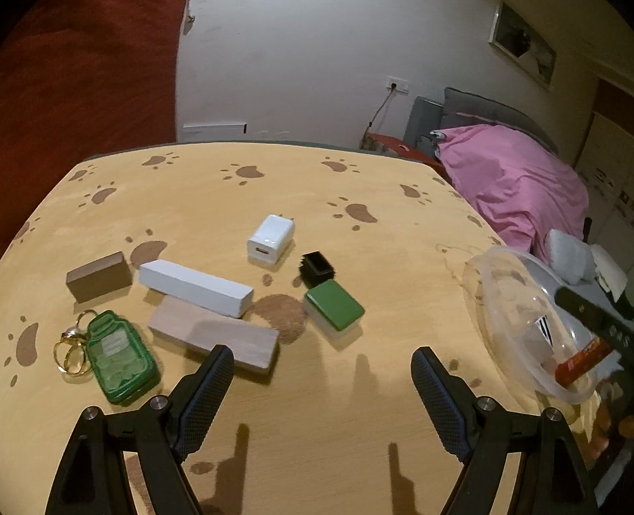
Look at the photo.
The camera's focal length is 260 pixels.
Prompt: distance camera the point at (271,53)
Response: 118.6 centimeters

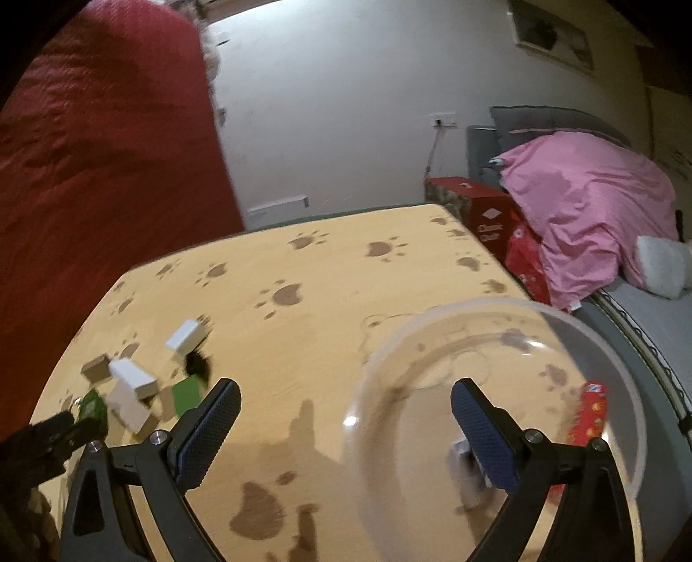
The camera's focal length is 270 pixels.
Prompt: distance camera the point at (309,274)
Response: 34.1 centimeters

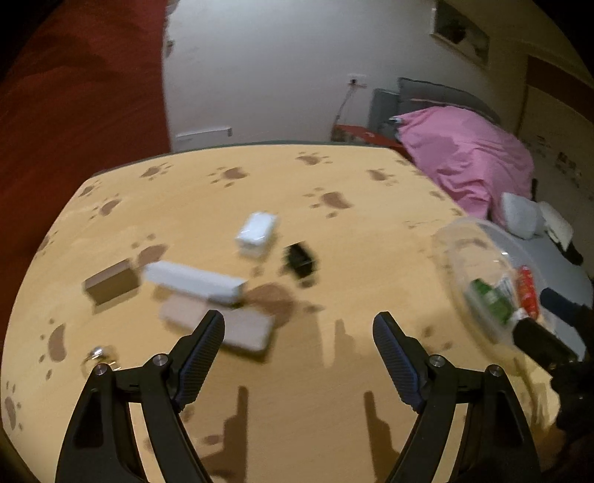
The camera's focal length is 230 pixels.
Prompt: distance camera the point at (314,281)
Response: 21.3 centimeters

